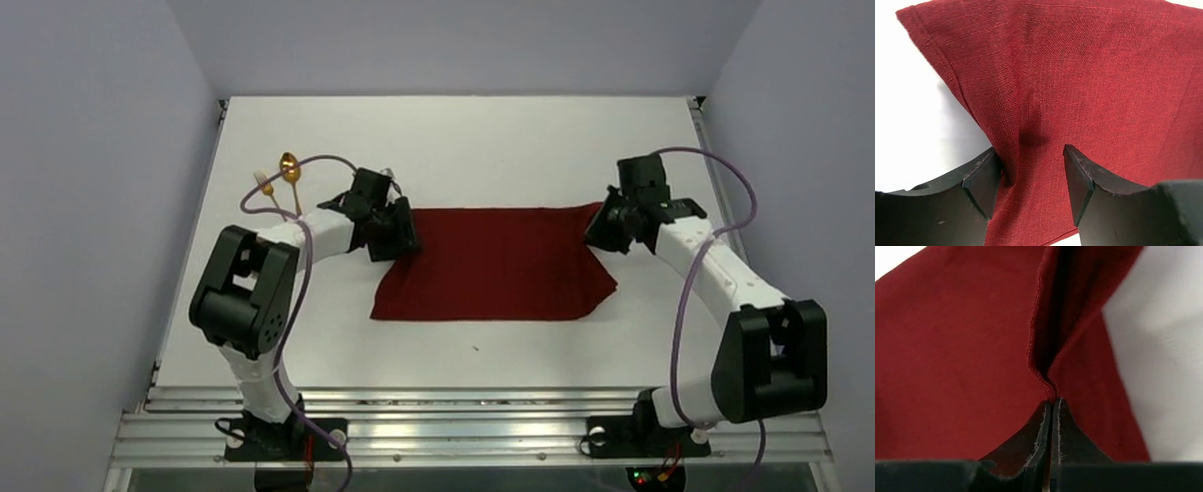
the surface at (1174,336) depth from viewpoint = 20 centimeters
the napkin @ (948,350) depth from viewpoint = 28 centimeters
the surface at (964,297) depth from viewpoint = 25 centimeters
